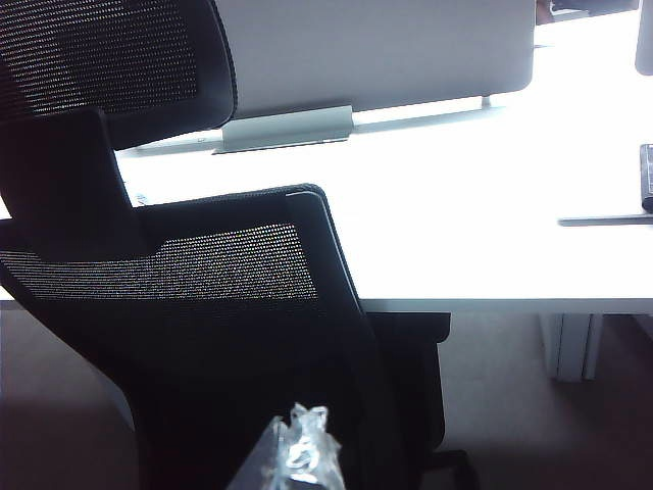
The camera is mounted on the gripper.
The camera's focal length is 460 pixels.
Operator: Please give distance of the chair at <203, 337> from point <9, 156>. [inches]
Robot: about 11.2 inches
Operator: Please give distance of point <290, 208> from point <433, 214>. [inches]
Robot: about 15.6 inches
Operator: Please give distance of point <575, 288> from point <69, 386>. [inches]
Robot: about 70.0 inches
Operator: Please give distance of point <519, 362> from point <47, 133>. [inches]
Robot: about 53.1 inches
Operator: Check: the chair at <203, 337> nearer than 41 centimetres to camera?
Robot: nope
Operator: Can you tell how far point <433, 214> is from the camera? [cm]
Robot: about 76.2 centimetres
